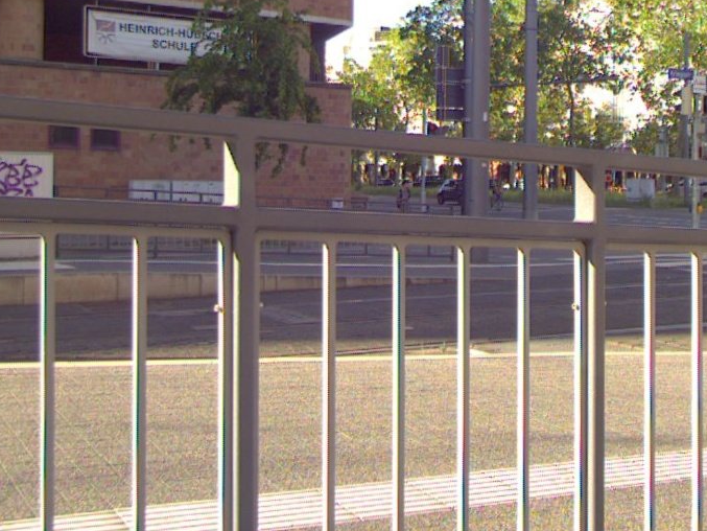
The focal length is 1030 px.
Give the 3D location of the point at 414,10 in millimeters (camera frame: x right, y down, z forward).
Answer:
(4186, -16878, 69720)

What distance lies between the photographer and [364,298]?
36.7ft

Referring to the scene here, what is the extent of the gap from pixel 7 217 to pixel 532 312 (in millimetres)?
7214

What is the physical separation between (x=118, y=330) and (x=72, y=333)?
459 millimetres

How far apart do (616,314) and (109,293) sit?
5443 mm

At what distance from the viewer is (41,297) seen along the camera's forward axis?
36.1 ft

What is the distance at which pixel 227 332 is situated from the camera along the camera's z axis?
8.89 meters

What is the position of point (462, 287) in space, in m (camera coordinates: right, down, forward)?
(1.32, 0.25, 12.42)

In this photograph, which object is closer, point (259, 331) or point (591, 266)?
point (259, 331)

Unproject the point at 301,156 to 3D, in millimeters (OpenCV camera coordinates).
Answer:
(-1691, -3452, 33577)

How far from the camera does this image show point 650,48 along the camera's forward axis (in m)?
69.6

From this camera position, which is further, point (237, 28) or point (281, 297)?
point (237, 28)

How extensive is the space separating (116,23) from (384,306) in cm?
2201

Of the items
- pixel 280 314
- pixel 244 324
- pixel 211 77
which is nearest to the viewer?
pixel 244 324

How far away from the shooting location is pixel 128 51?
30388mm

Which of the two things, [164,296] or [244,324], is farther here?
[164,296]

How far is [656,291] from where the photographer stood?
12165 mm

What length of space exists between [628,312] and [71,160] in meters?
22.3

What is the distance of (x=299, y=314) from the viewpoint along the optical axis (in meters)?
10.1

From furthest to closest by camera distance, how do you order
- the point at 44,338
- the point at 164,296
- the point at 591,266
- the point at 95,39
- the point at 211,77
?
the point at 95,39, the point at 211,77, the point at 591,266, the point at 164,296, the point at 44,338

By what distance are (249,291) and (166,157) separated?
19913 millimetres

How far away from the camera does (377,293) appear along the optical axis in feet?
38.7

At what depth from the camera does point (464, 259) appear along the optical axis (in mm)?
15635
